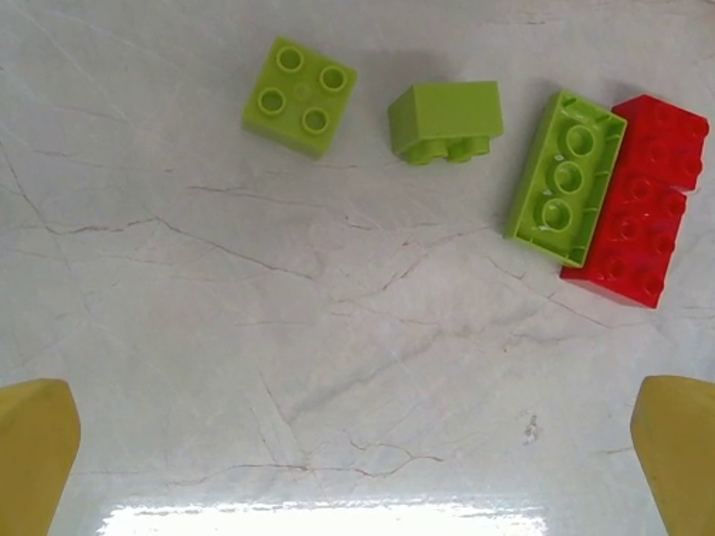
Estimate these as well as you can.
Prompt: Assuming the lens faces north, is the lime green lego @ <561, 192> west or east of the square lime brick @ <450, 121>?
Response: East

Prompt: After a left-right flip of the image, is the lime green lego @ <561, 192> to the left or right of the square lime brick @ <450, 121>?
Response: Left

